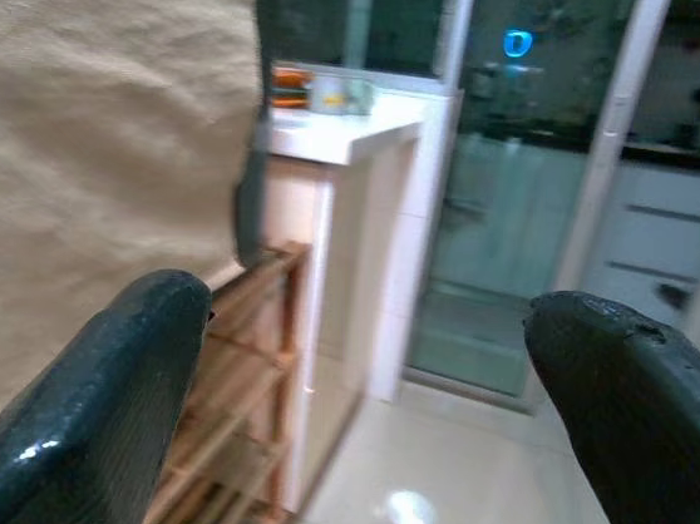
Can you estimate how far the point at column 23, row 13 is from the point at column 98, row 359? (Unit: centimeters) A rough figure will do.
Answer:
About 28 cm
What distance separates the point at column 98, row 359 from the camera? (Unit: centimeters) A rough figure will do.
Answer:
About 6 cm
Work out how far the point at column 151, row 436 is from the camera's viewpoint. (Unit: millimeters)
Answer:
About 74 mm
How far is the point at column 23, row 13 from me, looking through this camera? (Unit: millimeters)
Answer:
About 257 mm
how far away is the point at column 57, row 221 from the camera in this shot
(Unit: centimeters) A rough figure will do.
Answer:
About 31 cm
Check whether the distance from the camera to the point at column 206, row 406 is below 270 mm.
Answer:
No
